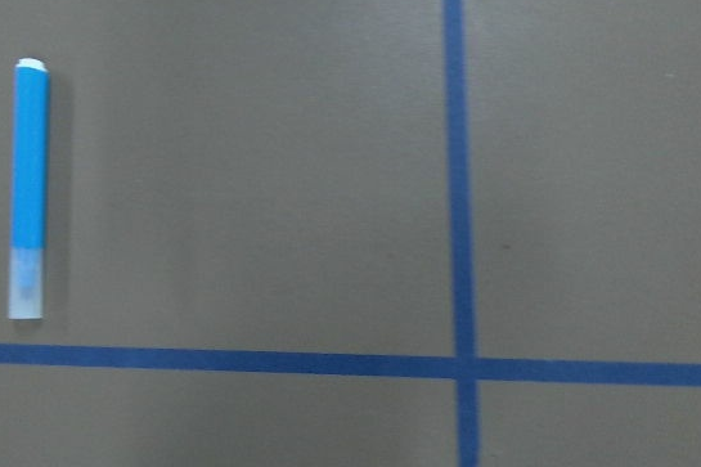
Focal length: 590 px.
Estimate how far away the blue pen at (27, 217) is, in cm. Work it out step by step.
Actual size ≈ 13.5 cm
Edge pixels: (25, 318), (32, 60)
Apparent size = sqrt((32 - 25)^2 + (318 - 60)^2) = 258 px
Distance from the camera = focal length * actual size / apparent size = 590 * 13.5 / 258 = 30.9 cm
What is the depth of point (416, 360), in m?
0.281
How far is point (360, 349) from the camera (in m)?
0.284
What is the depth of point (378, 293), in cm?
28.6
